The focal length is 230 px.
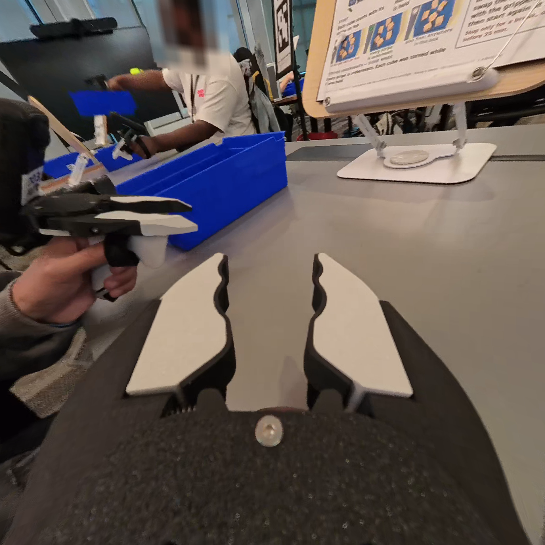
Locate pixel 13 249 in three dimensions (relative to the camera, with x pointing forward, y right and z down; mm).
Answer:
(299, -339, -30)

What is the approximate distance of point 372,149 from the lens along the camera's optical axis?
1.740 ft

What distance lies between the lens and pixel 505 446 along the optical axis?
0.125m

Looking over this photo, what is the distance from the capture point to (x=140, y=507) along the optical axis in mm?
39

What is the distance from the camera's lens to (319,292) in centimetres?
9.8

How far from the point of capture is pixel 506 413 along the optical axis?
0.135 m

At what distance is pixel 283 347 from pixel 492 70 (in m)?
0.358

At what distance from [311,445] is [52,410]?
1.595 m

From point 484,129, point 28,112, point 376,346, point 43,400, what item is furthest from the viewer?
point 43,400

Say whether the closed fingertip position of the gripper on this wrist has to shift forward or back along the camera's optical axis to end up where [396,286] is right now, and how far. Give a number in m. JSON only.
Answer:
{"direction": "forward", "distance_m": 0.082}

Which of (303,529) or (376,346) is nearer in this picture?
(303,529)

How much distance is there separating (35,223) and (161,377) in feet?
0.789

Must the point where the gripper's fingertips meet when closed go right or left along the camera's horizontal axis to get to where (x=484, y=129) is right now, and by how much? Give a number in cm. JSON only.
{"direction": "right", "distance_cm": 42.9}

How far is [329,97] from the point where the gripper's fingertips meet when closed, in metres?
0.358

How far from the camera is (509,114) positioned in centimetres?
130.7

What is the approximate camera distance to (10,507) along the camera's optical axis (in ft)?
0.671

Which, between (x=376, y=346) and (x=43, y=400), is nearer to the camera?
(x=376, y=346)

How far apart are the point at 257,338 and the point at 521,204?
13.48 inches

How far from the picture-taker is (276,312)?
239 mm

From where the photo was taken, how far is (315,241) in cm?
31.7

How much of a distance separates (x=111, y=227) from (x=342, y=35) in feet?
1.410

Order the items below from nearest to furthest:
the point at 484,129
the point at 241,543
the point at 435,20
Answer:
the point at 241,543, the point at 435,20, the point at 484,129

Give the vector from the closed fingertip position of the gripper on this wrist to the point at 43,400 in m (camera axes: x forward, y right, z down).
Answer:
(0.989, -1.133, 0.646)

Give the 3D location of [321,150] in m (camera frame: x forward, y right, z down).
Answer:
(0.645, 0.137, -0.345)

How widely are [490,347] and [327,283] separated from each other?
154 millimetres

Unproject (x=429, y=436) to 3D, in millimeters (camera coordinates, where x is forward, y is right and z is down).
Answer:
(52, 36, 37)
